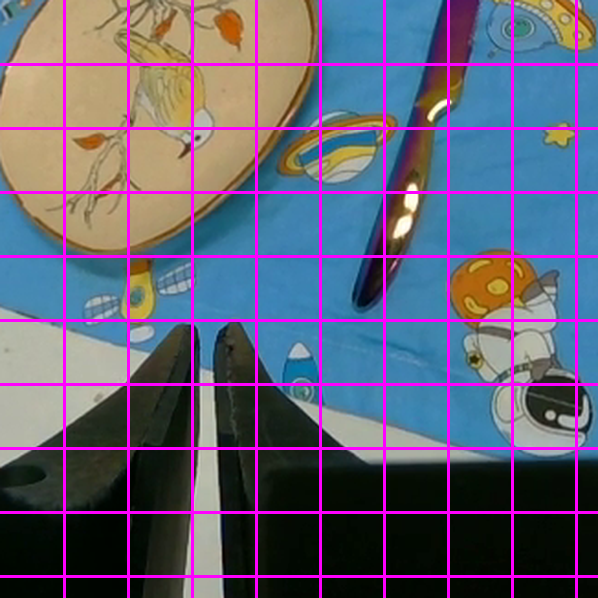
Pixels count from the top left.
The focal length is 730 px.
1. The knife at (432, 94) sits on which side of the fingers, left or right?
right
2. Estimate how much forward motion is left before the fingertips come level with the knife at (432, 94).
about 19 cm
